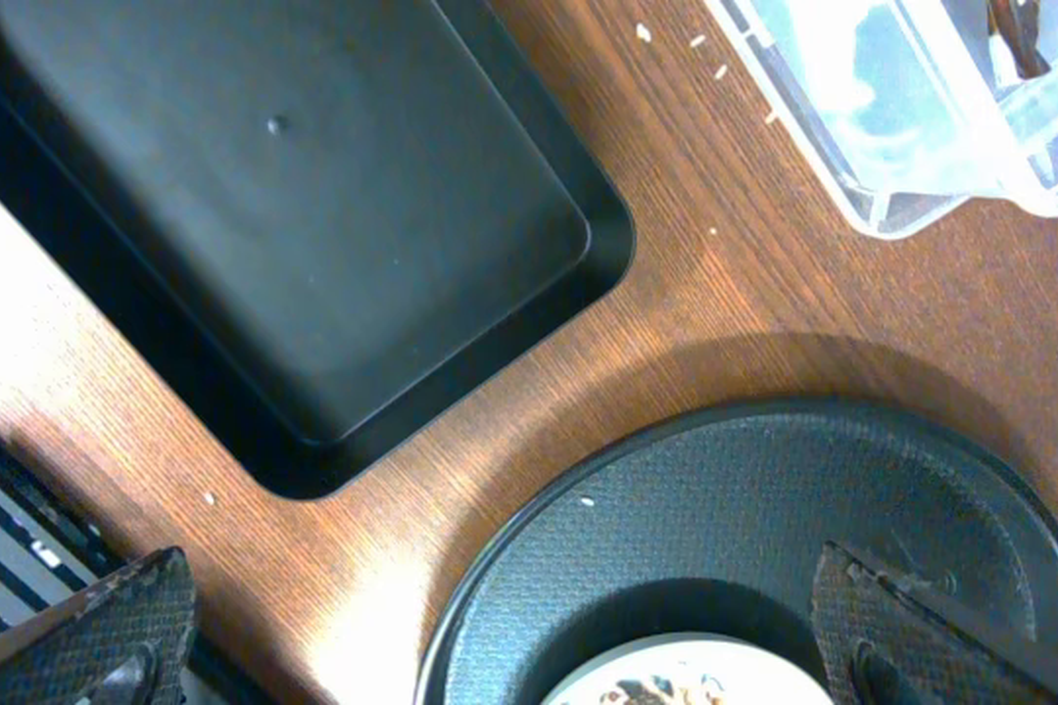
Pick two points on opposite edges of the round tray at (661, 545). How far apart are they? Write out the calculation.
Physical span ≈ 30.2 cm
Opposite edges: (475, 565), (1054, 526)
Apparent span = √((1054 − 475)² + (565 − 526)²) = 580 px
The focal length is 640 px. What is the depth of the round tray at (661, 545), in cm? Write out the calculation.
Depth = focal length × physical span / apparent span = 640 × 30.2 / 580 = 33.3 cm
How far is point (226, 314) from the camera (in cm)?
28.9
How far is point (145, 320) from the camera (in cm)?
27.0
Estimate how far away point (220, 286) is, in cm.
28.6
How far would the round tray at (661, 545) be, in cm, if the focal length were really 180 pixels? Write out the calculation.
Depth = focal length × physical span / apparent span = 180 × 30.2 / 580 = 9.4 cm
